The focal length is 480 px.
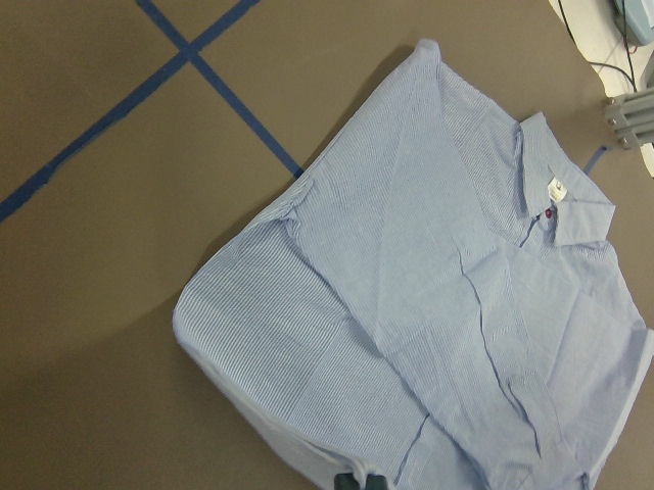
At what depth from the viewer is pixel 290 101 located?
1.361ft

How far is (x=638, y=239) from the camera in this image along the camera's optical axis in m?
0.645

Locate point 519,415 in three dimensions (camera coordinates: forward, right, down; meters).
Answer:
(0.520, 0.210, 0.184)

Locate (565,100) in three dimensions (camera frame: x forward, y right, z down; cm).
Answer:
(58.5, 29.3, -18.2)

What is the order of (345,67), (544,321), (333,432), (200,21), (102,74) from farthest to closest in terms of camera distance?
(544,321) > (345,67) > (333,432) > (200,21) > (102,74)

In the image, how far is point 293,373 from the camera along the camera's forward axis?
0.403m

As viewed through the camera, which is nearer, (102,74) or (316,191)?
(102,74)

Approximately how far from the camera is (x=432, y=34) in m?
0.492

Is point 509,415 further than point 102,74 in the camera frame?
Yes

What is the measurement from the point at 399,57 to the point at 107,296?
1.134 feet

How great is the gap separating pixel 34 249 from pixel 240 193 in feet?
0.500

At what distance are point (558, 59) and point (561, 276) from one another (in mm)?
265

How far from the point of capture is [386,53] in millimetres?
465

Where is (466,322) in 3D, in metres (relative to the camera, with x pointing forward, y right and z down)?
(0.487, 0.142, 0.076)

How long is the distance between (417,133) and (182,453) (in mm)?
357

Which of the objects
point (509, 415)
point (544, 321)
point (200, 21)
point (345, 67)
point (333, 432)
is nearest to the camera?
point (200, 21)

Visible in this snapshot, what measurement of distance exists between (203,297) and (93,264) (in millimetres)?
82

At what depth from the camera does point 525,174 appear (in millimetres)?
540

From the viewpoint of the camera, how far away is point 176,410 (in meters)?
0.361

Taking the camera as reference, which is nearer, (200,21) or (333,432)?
(200,21)

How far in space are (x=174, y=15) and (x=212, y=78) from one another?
2.11 inches

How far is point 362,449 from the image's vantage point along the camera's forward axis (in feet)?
1.406

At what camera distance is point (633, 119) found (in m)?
0.591
